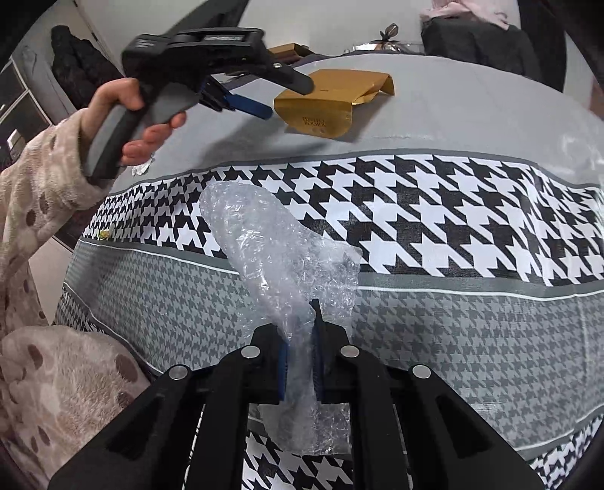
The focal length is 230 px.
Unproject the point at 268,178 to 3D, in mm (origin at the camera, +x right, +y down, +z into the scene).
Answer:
(-28, -75, 226)

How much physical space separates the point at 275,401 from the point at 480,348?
0.118 meters

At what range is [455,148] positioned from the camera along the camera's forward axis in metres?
0.165

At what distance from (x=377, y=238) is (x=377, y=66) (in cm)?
31.2

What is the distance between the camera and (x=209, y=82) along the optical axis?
18.0 cm

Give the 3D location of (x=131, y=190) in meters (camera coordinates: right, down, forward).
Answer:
(-0.310, -0.117, 0.346)

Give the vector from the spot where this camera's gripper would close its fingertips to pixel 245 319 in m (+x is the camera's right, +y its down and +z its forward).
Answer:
(-0.036, 0.009, 0.025)

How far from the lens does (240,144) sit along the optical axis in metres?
0.277

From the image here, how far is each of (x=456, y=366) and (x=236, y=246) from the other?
14.0cm

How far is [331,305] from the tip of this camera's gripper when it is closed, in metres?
0.020

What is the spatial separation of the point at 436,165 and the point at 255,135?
0.224 m

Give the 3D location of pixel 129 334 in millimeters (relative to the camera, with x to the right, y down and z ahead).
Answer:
(-166, 81, 177)

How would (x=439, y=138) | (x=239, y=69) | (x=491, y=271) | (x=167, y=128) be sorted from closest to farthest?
(x=491, y=271)
(x=239, y=69)
(x=167, y=128)
(x=439, y=138)

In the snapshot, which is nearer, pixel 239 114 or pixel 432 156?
pixel 432 156

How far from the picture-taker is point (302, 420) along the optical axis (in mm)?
93

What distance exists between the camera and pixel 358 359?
7.2cm

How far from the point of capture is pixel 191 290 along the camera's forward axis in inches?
7.17

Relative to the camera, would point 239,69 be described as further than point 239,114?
No

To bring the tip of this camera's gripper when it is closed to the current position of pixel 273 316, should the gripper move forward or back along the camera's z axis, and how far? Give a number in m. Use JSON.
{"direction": "back", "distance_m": 0.023}

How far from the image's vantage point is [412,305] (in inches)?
4.86

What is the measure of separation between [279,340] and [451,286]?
0.352 ft

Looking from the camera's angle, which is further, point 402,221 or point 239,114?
point 239,114

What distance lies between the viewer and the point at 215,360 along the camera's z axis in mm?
143

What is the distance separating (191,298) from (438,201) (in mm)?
210

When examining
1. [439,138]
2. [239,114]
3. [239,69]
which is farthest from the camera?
[239,114]

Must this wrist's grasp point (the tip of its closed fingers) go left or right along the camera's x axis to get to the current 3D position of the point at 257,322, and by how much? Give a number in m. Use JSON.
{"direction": "left", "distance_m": 0.028}

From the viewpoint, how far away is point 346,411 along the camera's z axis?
0.100 metres
